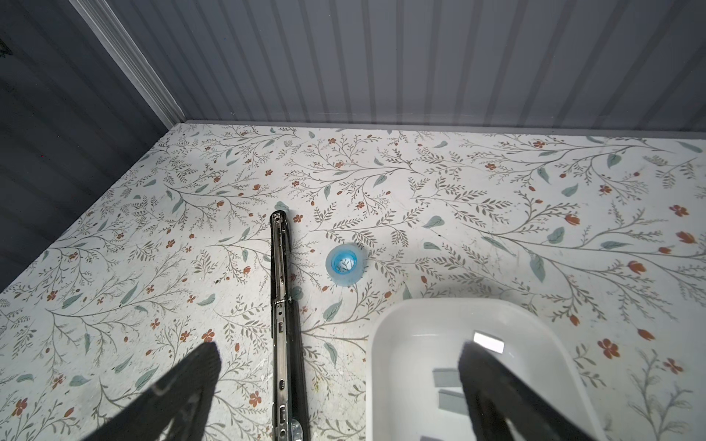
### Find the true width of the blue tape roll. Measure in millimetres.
53 millimeters

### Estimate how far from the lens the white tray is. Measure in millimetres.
275 millimeters

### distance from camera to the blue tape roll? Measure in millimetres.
352 millimeters

